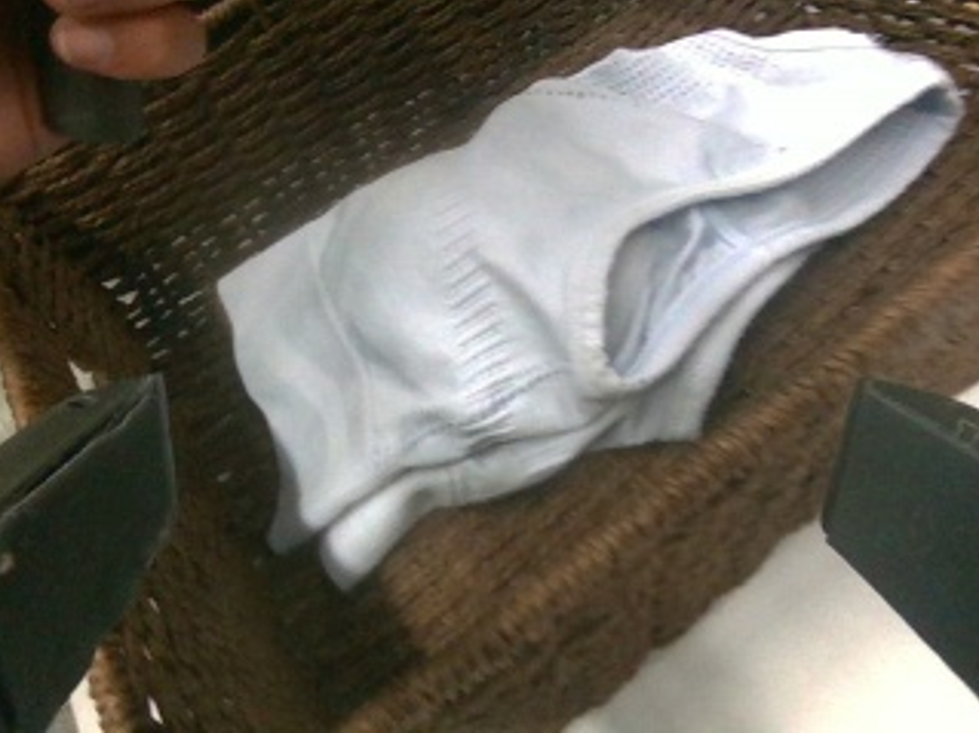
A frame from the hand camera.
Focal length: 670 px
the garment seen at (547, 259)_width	145 mm
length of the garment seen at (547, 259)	297 mm
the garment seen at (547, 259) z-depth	216 mm
